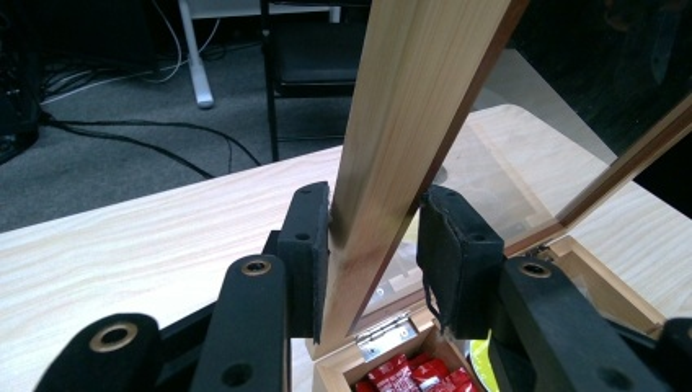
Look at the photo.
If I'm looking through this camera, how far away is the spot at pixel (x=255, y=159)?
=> About 1.4 m from the camera.
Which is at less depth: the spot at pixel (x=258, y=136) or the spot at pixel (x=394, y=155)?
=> Closer: the spot at pixel (x=394, y=155)
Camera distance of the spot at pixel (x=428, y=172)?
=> I'd say 0.1 m.
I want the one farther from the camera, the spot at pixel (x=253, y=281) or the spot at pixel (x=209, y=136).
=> The spot at pixel (x=209, y=136).
